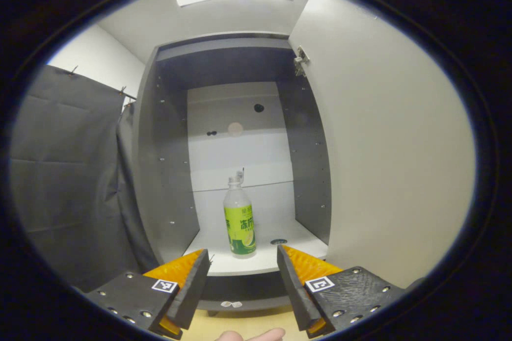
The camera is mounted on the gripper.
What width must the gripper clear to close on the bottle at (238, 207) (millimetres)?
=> 59 mm
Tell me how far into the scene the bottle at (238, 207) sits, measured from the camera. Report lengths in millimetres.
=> 327 mm
